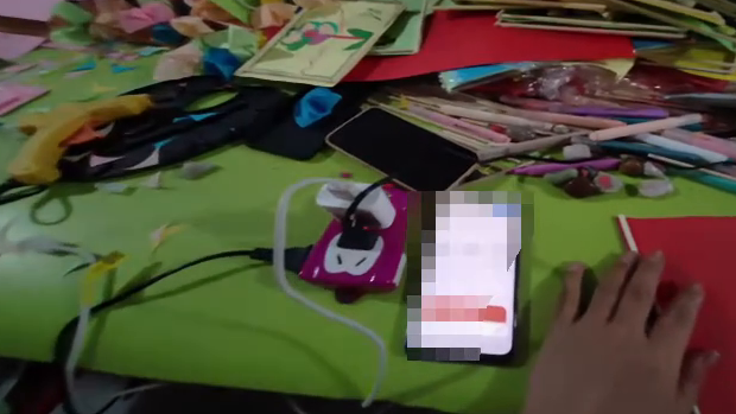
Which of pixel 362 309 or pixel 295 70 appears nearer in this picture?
pixel 362 309

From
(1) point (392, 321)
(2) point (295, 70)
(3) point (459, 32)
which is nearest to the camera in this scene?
(1) point (392, 321)

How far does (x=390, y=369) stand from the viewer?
0.943ft

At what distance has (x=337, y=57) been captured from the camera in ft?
1.38

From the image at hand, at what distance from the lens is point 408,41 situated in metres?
0.41

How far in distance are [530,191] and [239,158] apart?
0.28m

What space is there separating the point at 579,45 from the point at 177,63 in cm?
44.9

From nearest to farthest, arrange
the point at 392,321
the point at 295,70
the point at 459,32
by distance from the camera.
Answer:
the point at 392,321 < the point at 459,32 < the point at 295,70

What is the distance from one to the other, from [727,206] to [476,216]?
0.23 meters

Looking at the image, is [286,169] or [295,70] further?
[295,70]

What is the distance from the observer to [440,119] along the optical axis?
38.0cm

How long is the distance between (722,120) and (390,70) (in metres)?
0.37

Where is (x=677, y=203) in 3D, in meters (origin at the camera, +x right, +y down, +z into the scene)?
(0.273, 0.005, 0.288)

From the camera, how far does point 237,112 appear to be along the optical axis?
445 millimetres

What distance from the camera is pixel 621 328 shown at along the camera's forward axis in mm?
238

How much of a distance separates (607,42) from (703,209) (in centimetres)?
22.7

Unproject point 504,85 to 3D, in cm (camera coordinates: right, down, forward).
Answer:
(13.5, -16.3, 34.9)

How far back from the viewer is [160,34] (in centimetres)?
49.9

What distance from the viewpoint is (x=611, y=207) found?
302 millimetres

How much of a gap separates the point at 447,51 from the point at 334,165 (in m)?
0.19

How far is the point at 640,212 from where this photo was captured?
0.960 feet

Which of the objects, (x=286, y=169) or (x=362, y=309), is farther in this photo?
(x=286, y=169)

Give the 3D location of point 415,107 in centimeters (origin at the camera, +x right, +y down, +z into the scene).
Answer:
(4.6, -14.0, 39.7)
